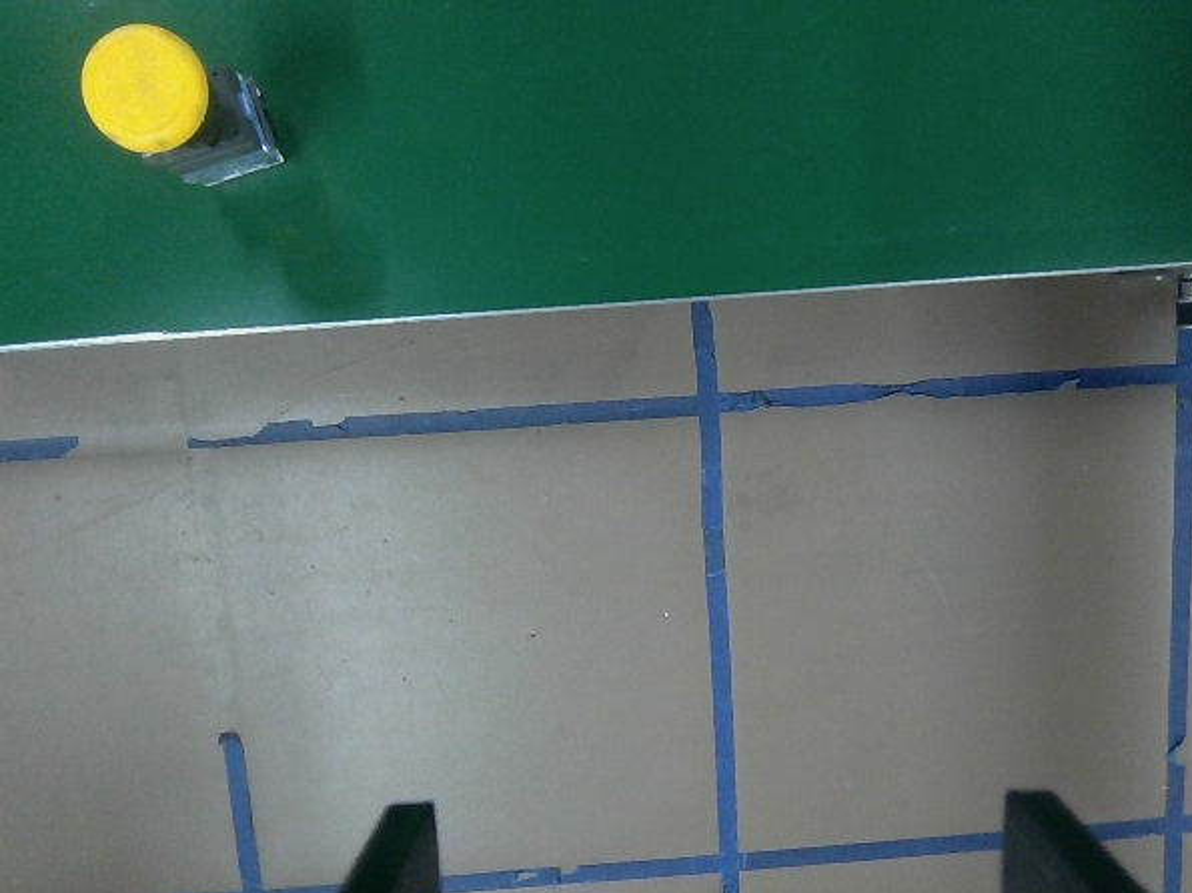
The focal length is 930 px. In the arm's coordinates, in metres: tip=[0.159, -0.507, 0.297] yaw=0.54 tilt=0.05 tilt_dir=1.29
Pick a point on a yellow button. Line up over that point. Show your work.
Yellow button: at (145, 85)
Spot straight below the gripper: (647, 551)
Gap right in the picture ~ -0.164 m
Gap up in the picture ~ 0.180 m
Picture right, in the arm's axes = (cos(yaw), sin(yaw)) = (cos(0.54), sin(0.54)) = (0.858, 0.514)
Picture up, in the arm's axes = (-sin(yaw), cos(yaw)) = (-0.514, 0.858)
Move = gap right * picture right + gap up * picture up = -0.164 * (0.858, 0.514) + 0.180 * (-0.514, 0.858) = (-0.233, 0.070) m
New position = tip + move = (0.159, -0.507) + (-0.233, 0.070) = (-0.074, -0.437) m
Length of the move = sqrt((-0.233)**2 + 0.070**2) = 0.243 m
Lined up before the move (within 0.02 m)? 0.243 >= 0.02, so no
